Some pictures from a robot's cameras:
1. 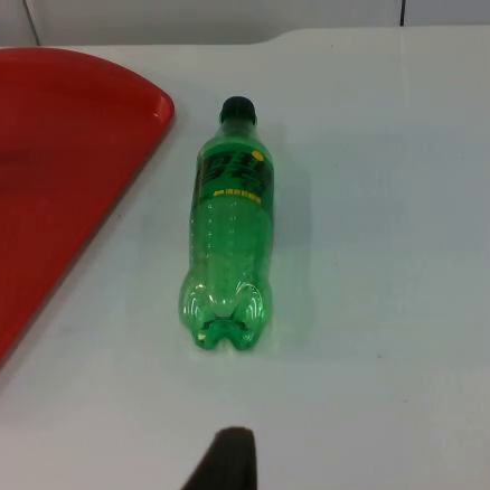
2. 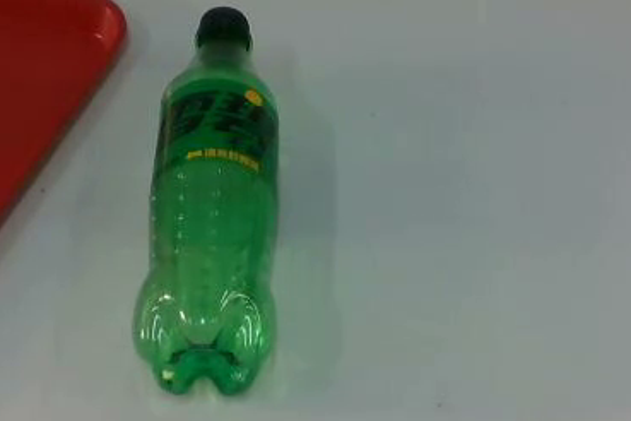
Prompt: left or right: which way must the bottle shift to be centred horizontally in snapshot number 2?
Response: right

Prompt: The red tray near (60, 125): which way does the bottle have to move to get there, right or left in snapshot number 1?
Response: left

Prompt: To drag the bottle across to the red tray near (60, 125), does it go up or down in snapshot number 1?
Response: up

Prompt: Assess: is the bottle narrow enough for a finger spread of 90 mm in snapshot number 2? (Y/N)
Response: Y

